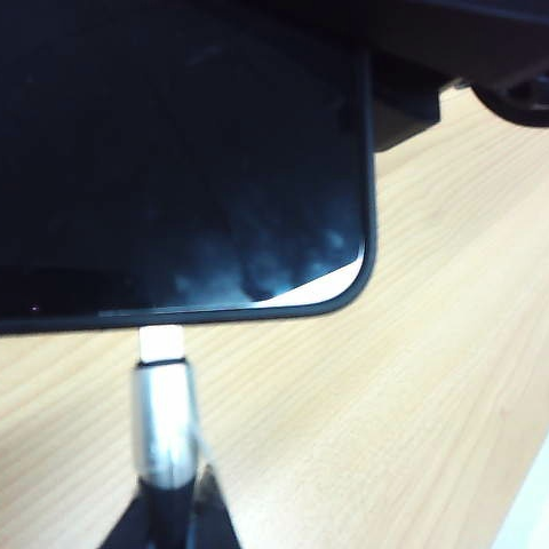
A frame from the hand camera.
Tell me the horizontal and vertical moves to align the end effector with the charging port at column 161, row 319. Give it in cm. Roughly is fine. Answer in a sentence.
Before approaching the charging port at column 161, row 319, the arm must first move 0 centimeters to the left and 3 centimeters up.

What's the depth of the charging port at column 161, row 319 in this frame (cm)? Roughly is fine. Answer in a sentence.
The estimated depth of the charging port at column 161, row 319 from the camera is 8 centimeters.

